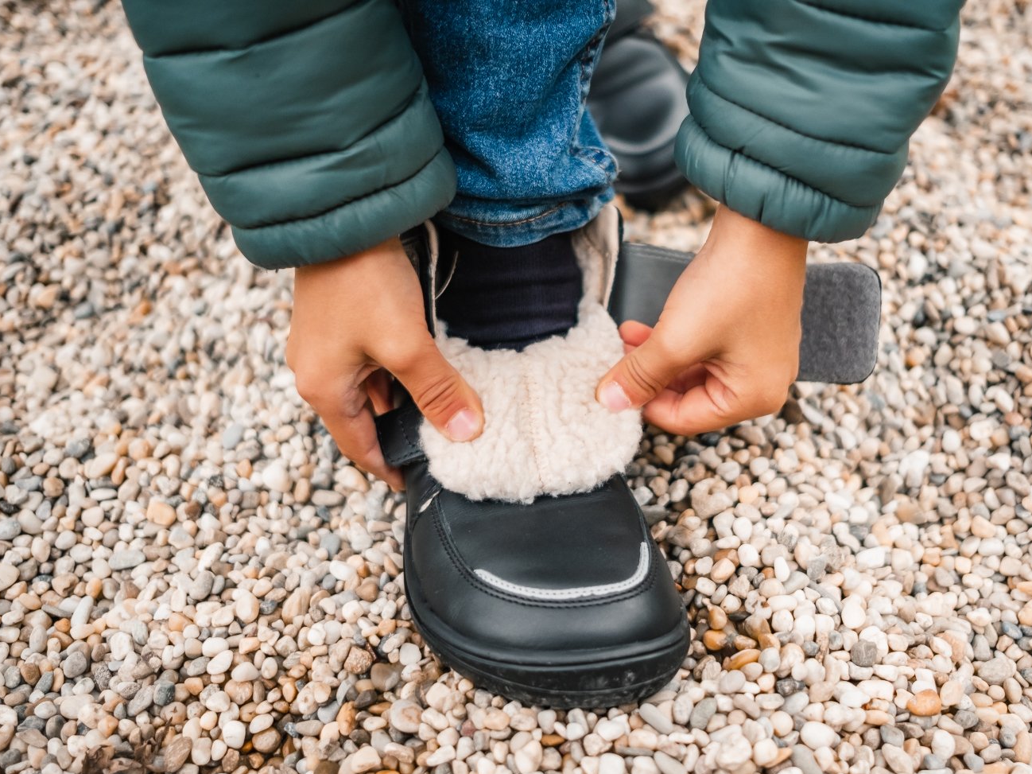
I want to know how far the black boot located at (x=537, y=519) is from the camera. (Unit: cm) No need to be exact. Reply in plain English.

Relative to the camera, the black boot located at (x=537, y=519) sits at a depth of 32 centimeters.

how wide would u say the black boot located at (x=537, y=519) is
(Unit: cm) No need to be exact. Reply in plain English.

The black boot located at (x=537, y=519) is roughly 7 centimeters across.

